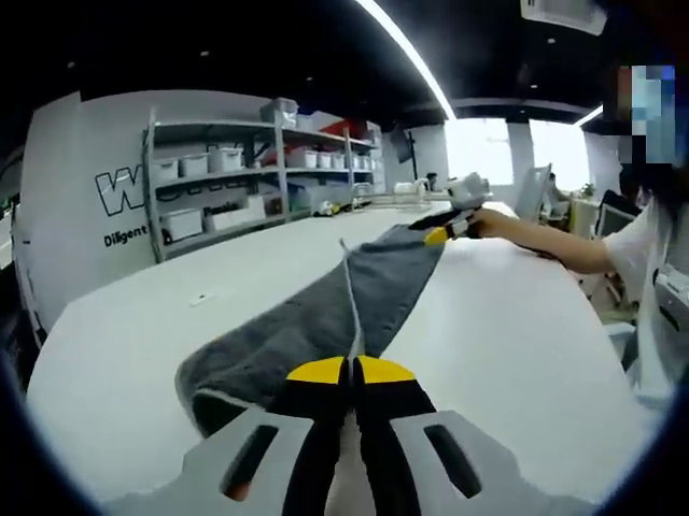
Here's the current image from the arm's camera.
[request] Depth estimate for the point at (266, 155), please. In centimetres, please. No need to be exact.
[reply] It's about 289 cm away.
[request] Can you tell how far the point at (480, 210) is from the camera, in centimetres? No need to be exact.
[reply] About 41 cm.
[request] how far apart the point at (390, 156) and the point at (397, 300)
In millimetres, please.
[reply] About 6127 mm.
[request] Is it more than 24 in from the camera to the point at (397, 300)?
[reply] no
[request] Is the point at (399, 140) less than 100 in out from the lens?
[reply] yes
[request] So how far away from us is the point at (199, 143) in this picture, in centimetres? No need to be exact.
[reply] Around 205 cm.
